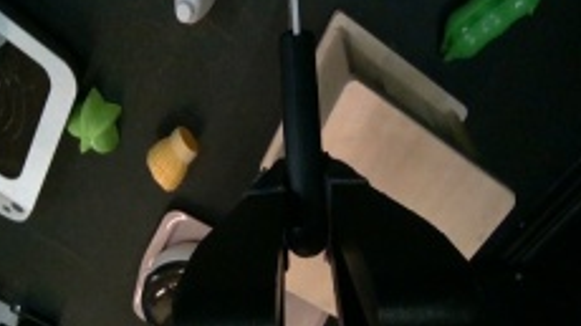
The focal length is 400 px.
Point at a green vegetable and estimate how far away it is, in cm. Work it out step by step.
Location: (92, 120)
Edge pixels: (72, 119), (115, 123)
Size in the image = √((115 - 72)² + (123 - 119)²) = 43 px
Actual size ≈ 3.8 cm
Distance = focal length · actual size / size in the image = 400 · 3.8 / 43 = 35.3 cm
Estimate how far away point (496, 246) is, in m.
0.452
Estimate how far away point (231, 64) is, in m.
0.370
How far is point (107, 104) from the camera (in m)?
0.386
